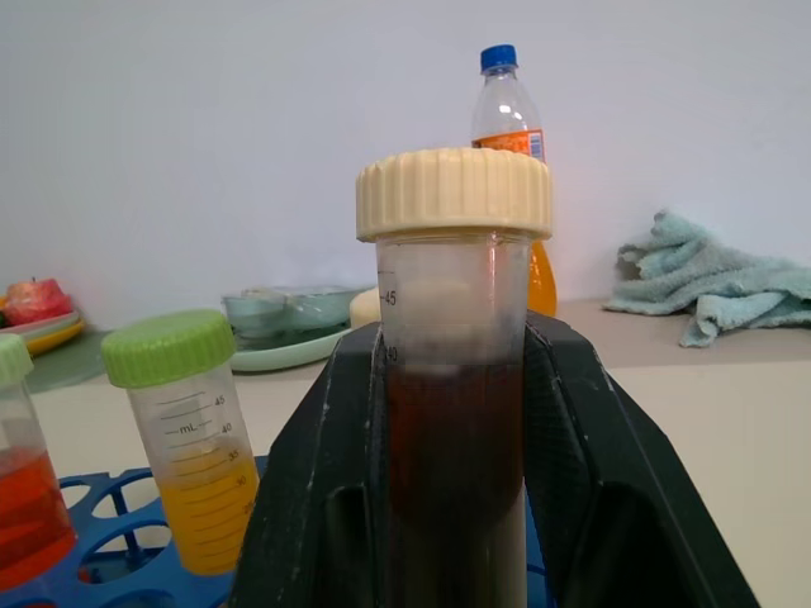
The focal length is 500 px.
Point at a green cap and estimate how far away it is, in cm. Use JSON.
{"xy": [165, 348], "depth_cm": 13.0}
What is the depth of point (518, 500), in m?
0.086
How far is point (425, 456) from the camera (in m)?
0.080
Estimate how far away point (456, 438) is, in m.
0.079
